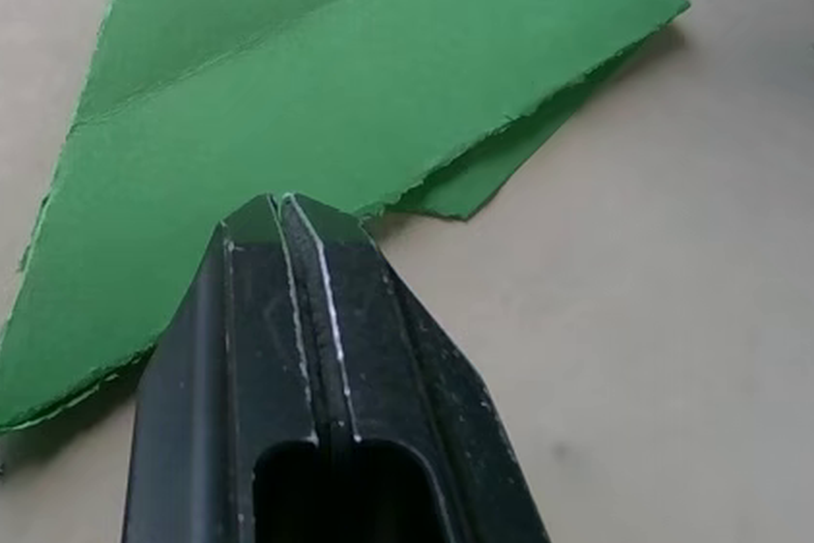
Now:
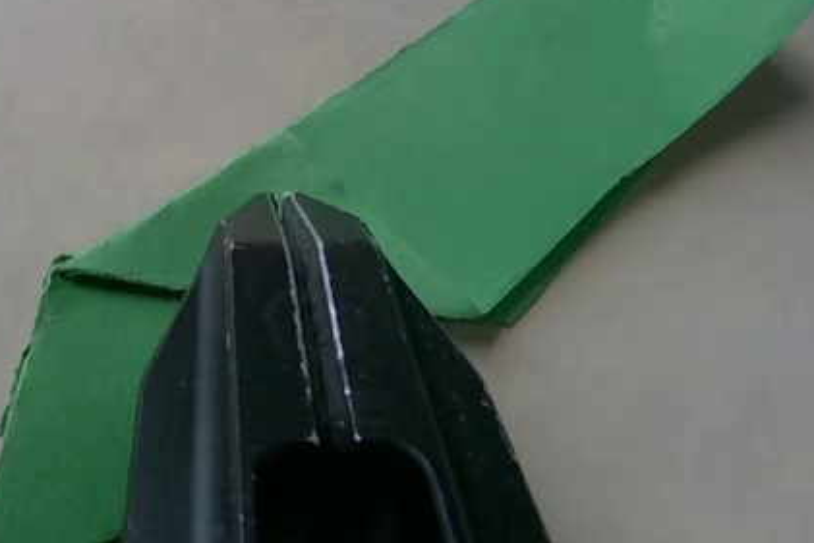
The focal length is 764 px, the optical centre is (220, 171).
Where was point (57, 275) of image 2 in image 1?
moved
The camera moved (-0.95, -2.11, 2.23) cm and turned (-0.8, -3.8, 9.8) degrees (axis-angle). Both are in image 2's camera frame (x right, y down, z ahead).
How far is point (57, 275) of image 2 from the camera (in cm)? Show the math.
In image 1: it moved, so can't triangulate
Estimated depth ≈ 10.6 cm
